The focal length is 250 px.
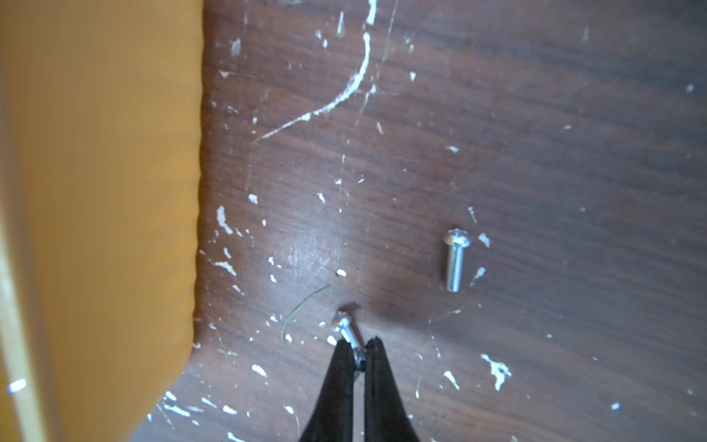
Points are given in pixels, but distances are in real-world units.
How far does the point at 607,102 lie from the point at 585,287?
0.203ft

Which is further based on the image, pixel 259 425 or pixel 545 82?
pixel 259 425

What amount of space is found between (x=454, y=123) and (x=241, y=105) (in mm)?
82

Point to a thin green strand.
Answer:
[302, 306]

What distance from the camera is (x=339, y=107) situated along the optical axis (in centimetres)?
9.3

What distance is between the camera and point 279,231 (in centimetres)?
11.0

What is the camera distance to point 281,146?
3.96 inches

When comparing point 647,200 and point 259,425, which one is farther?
point 259,425

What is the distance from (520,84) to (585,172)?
0.036 meters

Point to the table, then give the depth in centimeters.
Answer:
(516, 115), 8.5 centimeters

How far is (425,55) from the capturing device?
0.085 metres

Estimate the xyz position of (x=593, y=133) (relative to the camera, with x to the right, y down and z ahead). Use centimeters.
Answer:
(8.0, -2.6, 8.3)

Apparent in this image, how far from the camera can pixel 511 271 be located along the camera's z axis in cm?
9.8

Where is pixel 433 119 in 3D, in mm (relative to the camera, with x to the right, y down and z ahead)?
(29, -33, 89)

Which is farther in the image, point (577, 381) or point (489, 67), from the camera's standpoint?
point (577, 381)

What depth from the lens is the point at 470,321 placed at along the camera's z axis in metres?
0.106

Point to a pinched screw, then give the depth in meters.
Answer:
[347,330], 0.112 meters

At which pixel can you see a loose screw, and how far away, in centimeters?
[453, 262], 9.8 centimeters

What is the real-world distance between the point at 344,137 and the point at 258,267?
0.069 meters

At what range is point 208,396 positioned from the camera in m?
0.144

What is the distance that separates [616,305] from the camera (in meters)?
0.095
